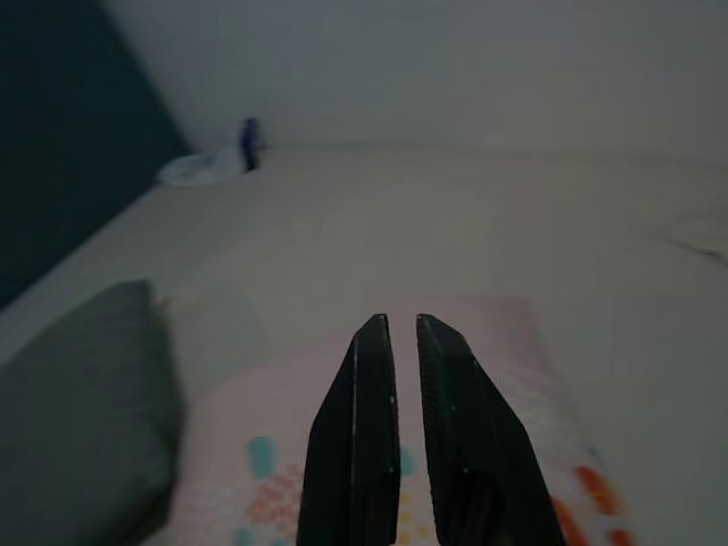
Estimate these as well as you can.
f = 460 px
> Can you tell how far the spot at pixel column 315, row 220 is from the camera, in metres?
About 0.873 m
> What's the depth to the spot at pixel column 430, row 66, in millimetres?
About 886 mm
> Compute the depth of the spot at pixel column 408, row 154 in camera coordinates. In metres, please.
About 0.986 m
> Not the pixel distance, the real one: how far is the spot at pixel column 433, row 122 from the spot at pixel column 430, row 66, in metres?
About 0.119 m
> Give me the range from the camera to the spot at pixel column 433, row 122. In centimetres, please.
About 97.2 cm
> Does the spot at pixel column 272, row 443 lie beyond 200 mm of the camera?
Yes
